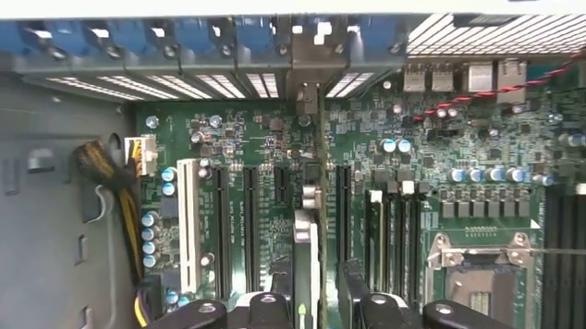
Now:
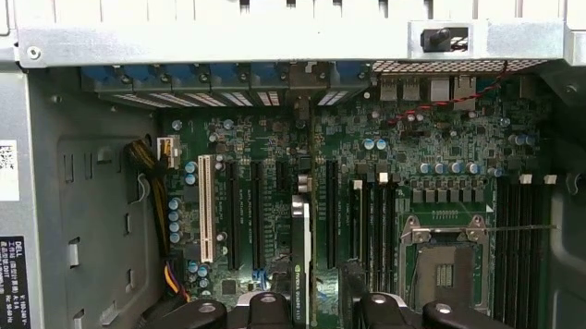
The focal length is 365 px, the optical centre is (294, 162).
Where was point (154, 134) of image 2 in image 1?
[124, 133]
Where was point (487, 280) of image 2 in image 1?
[532, 311]
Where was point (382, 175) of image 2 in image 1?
[406, 184]
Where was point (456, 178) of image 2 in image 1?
[494, 187]
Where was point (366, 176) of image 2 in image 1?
[386, 185]
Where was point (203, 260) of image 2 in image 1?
[184, 289]
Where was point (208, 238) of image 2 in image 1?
[190, 262]
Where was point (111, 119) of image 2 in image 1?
[55, 113]
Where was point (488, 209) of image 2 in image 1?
[533, 225]
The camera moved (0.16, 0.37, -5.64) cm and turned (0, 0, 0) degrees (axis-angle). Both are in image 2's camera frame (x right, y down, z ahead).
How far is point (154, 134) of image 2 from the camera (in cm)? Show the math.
Match in image 1: (124, 133)
Lens distortion: small
Corrected for the turn = (124, 133) rotated by (0, 0, 0) degrees = (124, 133)
Shift in x = 124 - 154 = -30 px
Pixels from centre = 124 - 294 = -170 px
Depth = (focal length · move right - pixels from centre · move ahead) / shift = (365 · 0.16 - (-170) · (-5.64)) / (-30) = (58.4 - 958.8) / (-30) = -900.4 / (-30) = 30.0 cm
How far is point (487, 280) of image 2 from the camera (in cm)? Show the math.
Match in image 1: (532, 311)
Lens distortion: small
Corrected for the turn = (532, 311) rotated by (0, 0, 0) degrees = (532, 311)
Shift in x = 532 - 487 = 45 px
Pixels from centre = 532 - 294 = 238 px
Depth = (focal length · move right - pixels from centre · move ahead) / shift = (365 · 0.16 - 238 · (-5.64)) / 45 = (58.4 - (-1342.32)) / 45 = 1400.72 / 45 = 31.1 cm
